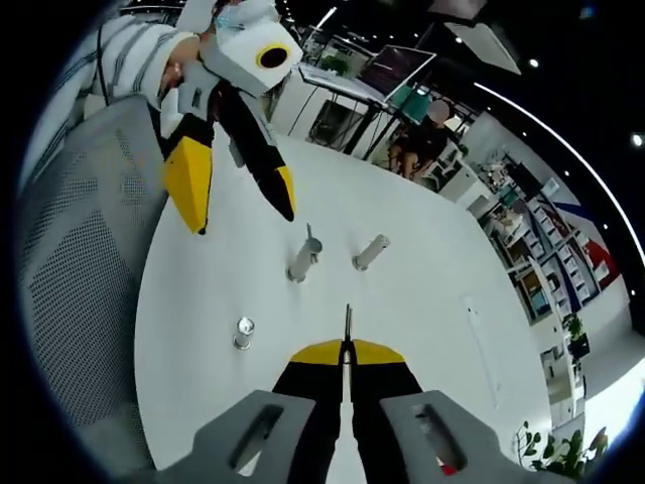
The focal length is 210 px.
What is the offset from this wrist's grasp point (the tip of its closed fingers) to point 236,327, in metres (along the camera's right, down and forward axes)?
(-0.106, 0.021, 0.063)

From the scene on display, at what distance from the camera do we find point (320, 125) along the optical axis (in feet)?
6.90

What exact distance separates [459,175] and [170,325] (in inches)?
148.07

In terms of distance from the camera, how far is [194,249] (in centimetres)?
21.1

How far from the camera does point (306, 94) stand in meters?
1.55

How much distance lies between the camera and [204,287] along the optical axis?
194 mm

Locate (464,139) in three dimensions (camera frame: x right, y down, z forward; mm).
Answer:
(3479, -2907, 4515)

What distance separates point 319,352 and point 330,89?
2.004ft

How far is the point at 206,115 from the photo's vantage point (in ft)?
0.31

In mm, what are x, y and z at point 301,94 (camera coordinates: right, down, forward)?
(-313, -1375, 1553)

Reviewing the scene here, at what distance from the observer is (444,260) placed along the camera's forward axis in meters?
0.48

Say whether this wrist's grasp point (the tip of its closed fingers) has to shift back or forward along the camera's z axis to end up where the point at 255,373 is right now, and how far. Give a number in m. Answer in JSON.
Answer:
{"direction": "forward", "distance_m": 0.044}

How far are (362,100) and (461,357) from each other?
68.4cm

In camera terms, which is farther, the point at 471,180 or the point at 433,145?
the point at 471,180

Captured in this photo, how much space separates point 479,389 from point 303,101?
7.085ft

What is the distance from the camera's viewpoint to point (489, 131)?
4003 millimetres

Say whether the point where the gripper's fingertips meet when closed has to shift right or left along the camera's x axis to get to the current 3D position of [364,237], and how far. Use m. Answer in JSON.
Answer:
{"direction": "right", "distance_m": 0.045}

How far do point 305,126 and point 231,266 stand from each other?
1963 millimetres

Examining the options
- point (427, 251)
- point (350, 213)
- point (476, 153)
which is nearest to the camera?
point (350, 213)

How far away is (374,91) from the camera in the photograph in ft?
1.77

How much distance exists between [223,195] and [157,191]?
0.11m

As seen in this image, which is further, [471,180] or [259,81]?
[471,180]

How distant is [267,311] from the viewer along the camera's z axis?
0.22 meters

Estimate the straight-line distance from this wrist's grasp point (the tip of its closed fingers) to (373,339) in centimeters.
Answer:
15.0

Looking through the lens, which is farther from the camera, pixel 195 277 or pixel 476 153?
pixel 476 153

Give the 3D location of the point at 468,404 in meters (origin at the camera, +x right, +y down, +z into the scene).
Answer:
(0.234, 0.281, 0.243)

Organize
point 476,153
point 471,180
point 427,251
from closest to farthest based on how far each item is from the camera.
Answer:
point 427,251, point 471,180, point 476,153
